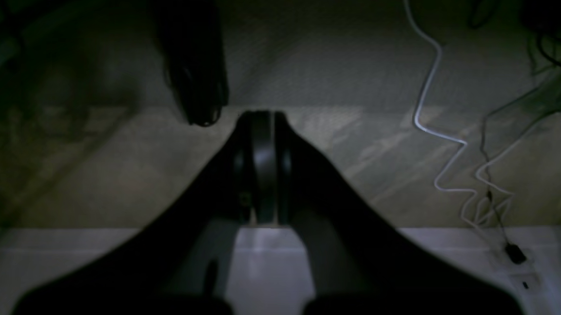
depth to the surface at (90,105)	66.6 centimetres.
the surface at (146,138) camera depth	76.0 centimetres.
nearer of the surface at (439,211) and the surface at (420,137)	The surface at (420,137).
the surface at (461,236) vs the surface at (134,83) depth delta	67.6 centimetres.
